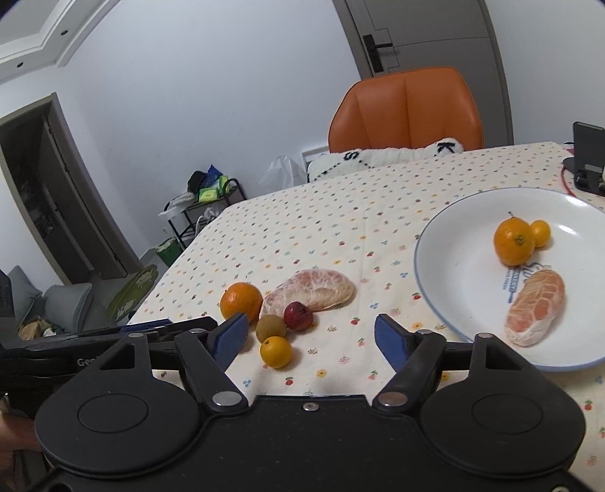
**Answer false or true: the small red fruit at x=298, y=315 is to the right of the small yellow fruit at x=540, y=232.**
false

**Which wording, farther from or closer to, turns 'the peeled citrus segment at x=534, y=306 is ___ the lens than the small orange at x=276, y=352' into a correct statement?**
closer to

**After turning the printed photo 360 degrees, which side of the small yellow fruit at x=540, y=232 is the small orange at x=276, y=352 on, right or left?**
left

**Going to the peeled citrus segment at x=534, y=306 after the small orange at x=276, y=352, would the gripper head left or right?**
right

